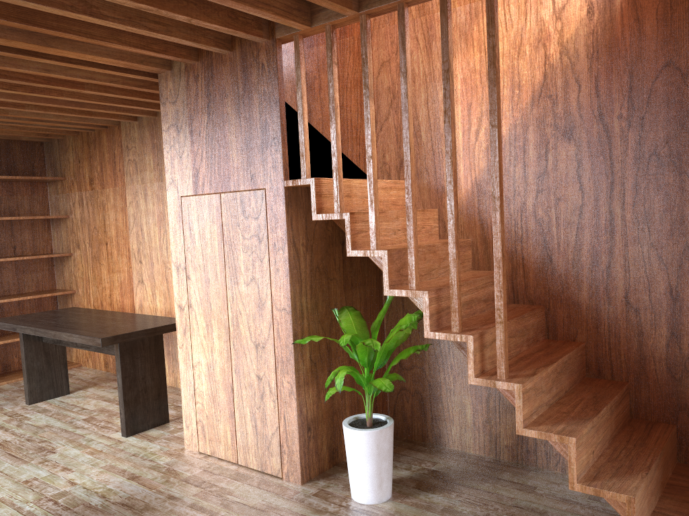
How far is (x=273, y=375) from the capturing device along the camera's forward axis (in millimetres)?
3184

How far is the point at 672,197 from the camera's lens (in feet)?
8.85

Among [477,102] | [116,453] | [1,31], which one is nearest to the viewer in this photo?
[1,31]

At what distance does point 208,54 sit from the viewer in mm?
3267

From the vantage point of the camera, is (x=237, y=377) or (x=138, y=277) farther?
(x=138, y=277)

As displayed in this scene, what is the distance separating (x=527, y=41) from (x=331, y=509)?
2519 mm

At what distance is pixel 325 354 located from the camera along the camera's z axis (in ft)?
10.8

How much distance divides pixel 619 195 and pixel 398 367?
1.63 m

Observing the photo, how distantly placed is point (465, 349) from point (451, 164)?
3.02 feet

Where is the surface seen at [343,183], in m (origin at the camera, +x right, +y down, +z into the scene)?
(-0.06, -0.40, 3.06)

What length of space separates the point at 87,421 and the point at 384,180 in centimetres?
283

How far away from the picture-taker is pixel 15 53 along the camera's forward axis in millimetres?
3013

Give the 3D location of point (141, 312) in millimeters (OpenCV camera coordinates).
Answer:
(-1906, 461, 5347)

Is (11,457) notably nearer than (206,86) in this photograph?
No

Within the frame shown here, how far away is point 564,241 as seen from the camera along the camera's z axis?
119 inches

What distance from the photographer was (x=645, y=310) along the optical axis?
281cm

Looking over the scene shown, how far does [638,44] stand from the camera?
2724mm

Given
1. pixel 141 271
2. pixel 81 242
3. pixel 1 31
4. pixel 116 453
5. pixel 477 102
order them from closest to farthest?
pixel 1 31, pixel 477 102, pixel 116 453, pixel 141 271, pixel 81 242

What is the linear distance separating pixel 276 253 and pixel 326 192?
1.39ft

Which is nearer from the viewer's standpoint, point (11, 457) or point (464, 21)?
point (464, 21)

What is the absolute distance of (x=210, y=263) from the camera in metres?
3.41

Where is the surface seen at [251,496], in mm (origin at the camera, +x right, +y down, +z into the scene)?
(-519, 1197, 3028)

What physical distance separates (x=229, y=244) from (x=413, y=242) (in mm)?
1174
